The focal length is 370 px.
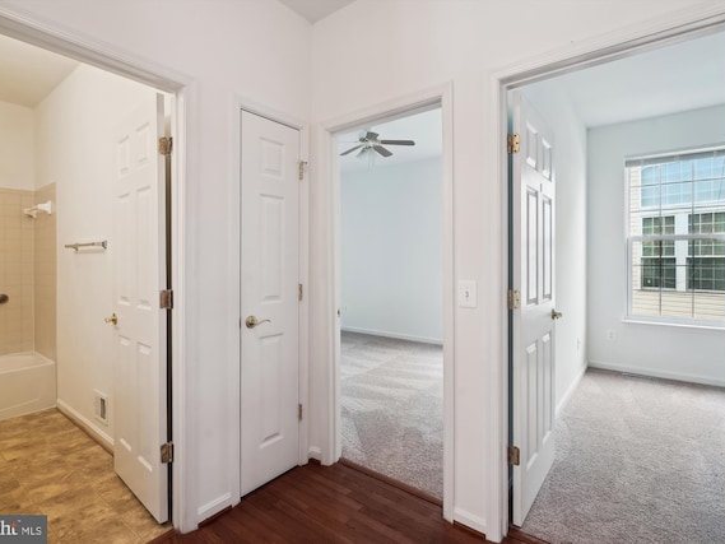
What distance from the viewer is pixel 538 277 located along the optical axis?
208 centimetres

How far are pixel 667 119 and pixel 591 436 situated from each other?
3.69 m

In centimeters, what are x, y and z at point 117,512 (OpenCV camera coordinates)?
(-127, 125, 194)

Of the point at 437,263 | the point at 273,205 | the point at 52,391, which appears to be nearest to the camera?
the point at 273,205

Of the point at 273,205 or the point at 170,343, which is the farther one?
the point at 273,205

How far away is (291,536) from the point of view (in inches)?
68.5

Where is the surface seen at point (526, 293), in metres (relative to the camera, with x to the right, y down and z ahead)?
(0.85, 0.11, 1.90)

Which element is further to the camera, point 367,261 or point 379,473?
point 367,261

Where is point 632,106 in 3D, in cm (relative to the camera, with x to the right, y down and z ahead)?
(285, -175, 388)

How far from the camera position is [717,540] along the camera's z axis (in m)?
1.73

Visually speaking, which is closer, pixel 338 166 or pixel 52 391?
pixel 338 166

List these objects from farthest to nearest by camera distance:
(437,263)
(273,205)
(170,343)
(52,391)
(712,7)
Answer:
(437,263) → (52,391) → (273,205) → (170,343) → (712,7)

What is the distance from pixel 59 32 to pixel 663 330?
557 cm

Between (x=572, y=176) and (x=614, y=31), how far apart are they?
2680 mm

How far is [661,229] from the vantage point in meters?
4.30

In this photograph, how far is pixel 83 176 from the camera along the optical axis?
9.46ft

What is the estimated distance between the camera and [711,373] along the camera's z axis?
12.9 feet

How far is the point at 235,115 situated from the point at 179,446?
1.67m

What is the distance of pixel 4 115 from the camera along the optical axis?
11.6ft

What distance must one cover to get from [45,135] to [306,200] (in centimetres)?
292

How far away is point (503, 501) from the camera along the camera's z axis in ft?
5.71

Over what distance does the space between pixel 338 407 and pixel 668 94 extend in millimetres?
4271

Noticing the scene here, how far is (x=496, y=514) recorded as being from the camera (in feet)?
5.59
